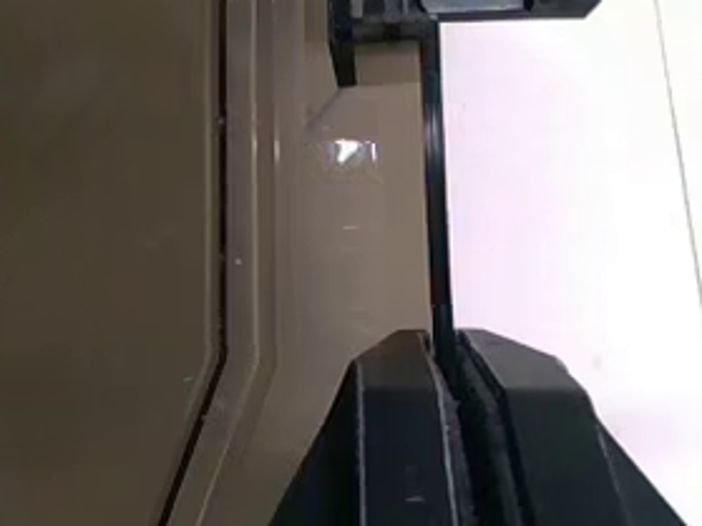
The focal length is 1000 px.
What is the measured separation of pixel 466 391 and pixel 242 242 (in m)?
0.06

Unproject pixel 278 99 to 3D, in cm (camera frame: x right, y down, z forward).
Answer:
(-1.0, -2.2, 13.7)

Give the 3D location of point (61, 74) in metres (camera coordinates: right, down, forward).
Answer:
(-0.040, -0.026, 0.135)

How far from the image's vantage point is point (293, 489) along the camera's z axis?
70 mm

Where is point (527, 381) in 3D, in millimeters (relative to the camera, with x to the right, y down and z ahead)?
(14, 9, 78)

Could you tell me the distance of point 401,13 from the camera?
0.11m

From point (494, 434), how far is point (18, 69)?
0.305 feet

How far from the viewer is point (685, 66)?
30.1 cm

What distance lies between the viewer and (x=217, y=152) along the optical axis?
0.441 feet

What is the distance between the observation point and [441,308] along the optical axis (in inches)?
4.07

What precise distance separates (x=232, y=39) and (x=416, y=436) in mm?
83

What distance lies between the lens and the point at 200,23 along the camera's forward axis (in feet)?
0.45

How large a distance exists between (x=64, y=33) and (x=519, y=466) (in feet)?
0.32

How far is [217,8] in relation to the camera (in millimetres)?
139

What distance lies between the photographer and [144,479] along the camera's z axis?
4.86 inches

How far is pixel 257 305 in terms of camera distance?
0.13m
